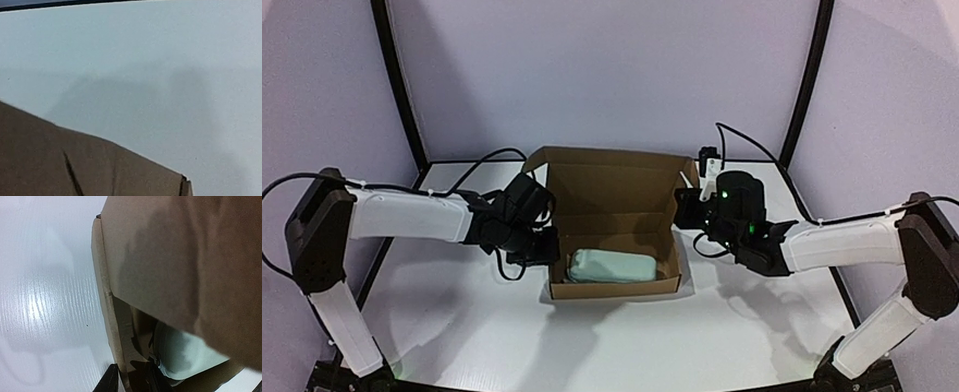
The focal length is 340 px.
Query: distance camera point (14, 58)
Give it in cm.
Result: The distance between the lens and point (14, 58) is 46.5 centimetres.
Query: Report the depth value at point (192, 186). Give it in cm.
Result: Relative to the camera, point (192, 186) sits at a depth of 28.1 centimetres.
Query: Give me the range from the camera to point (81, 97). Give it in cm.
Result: Seen from the camera, point (81, 97) lies at a depth of 38.1 centimetres.
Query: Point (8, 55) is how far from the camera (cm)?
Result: The camera's distance to point (8, 55) comes out to 47.4 centimetres.
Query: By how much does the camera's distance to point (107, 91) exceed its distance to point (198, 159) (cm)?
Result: The extra depth of point (107, 91) over point (198, 159) is 8.1 centimetres.
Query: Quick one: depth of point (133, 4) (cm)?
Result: The depth at point (133, 4) is 46.6 centimetres.
